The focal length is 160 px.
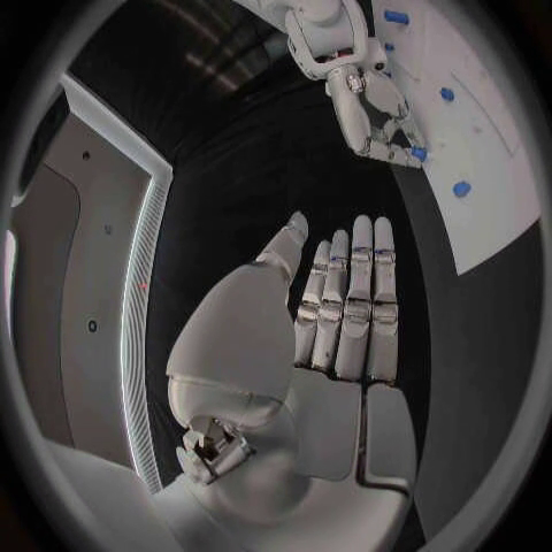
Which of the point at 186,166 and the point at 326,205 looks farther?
the point at 186,166

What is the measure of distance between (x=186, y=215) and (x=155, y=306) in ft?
1.958

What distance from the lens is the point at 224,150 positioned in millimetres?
1024

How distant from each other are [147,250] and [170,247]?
0.310m

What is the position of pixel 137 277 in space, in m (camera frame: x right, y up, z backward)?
(-1.155, -0.008, -0.972)

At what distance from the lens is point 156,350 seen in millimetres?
880

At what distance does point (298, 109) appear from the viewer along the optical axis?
2.833 ft

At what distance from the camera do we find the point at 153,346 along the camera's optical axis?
902mm

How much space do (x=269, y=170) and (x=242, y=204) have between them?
220 millimetres

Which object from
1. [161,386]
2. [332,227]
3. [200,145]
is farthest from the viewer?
[200,145]

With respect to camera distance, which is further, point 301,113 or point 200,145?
point 200,145

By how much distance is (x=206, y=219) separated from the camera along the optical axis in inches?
36.17

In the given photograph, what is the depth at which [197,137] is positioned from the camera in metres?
1.126

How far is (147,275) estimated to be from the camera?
1.044m

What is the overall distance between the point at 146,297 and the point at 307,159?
1.423 meters

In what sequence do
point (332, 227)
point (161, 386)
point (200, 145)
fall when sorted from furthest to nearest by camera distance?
1. point (200, 145)
2. point (161, 386)
3. point (332, 227)

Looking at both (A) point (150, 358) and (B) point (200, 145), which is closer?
(A) point (150, 358)

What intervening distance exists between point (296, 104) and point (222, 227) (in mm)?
902

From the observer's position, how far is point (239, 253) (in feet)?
2.527

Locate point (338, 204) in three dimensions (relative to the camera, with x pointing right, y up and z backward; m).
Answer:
(0.258, 0.252, -0.631)

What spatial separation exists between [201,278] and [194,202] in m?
0.506

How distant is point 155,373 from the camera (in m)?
0.846

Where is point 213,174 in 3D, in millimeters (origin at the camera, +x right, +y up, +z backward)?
(-481, 598, -1001)
